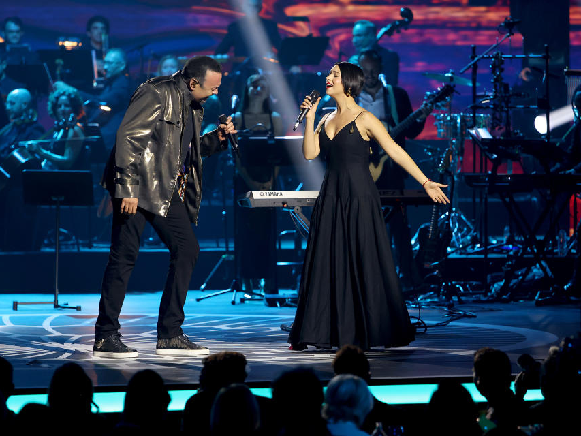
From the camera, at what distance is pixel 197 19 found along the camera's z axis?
23693 millimetres

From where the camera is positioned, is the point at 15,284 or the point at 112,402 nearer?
the point at 112,402

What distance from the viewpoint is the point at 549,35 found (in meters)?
23.2

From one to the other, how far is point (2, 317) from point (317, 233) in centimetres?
476

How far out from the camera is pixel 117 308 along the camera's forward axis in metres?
8.78

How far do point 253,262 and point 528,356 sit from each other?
935cm

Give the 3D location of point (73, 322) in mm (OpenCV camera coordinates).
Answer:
(-1616, 780, 12503)

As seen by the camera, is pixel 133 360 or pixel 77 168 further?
pixel 77 168

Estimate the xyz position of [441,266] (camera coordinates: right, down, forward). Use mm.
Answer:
(1413, 457, 15762)

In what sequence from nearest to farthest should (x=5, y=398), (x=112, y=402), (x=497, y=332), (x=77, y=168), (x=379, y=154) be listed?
(x=5, y=398), (x=112, y=402), (x=497, y=332), (x=379, y=154), (x=77, y=168)

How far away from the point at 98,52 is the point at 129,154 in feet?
50.1

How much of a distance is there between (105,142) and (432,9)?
5.01m

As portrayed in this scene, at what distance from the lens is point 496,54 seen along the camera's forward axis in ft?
55.4

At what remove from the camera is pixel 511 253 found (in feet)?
55.7

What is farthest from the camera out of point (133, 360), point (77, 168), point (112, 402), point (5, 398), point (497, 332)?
point (77, 168)

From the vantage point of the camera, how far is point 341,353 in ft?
20.2

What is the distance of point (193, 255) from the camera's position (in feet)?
29.4

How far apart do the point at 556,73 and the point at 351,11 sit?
2.99 metres

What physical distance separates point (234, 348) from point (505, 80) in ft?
49.5

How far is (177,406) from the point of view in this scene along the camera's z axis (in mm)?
7012

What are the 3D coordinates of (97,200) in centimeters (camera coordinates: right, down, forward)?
(-258, -23, 2232)

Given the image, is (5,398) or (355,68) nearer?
(5,398)

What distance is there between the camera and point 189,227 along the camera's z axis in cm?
900
